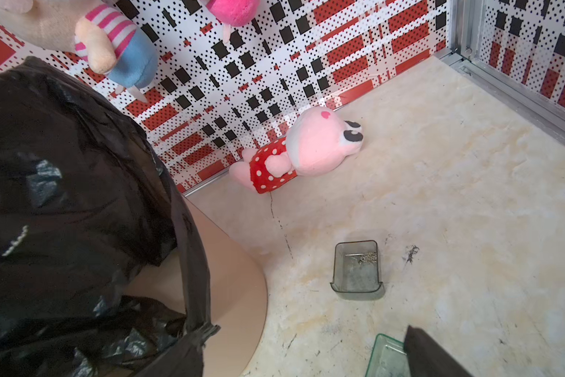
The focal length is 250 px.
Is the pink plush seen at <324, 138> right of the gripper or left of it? right
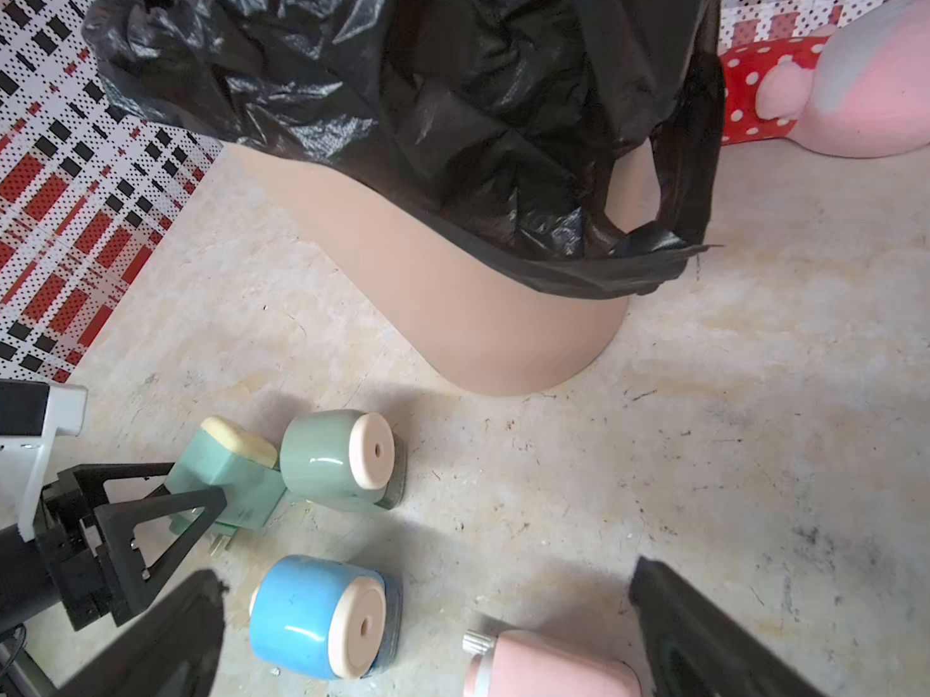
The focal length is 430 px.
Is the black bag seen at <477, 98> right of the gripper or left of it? right
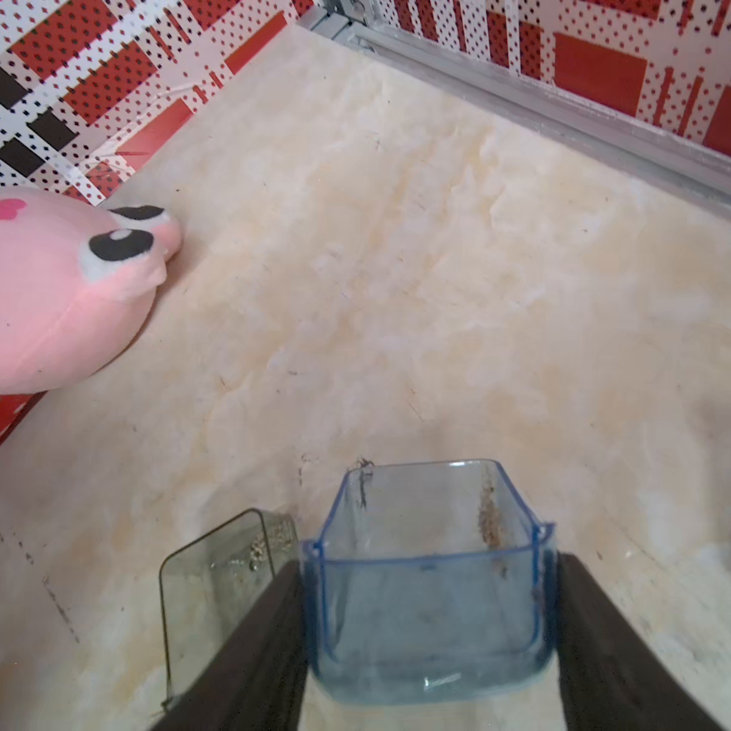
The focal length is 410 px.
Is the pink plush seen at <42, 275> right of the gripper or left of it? left
